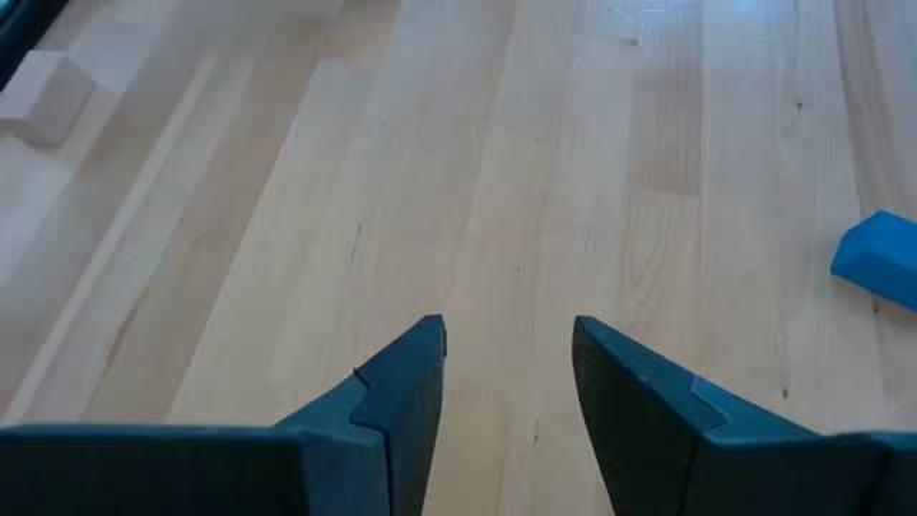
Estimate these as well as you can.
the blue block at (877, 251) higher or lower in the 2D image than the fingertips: Higher.
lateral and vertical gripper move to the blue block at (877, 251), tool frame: Right by 8.3 in, then down by 0.9 in.
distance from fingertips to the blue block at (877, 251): 10.0 in.
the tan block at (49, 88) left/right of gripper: Left.
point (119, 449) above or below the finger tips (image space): Below.
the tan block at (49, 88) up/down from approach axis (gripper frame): Up by 2.4 in.
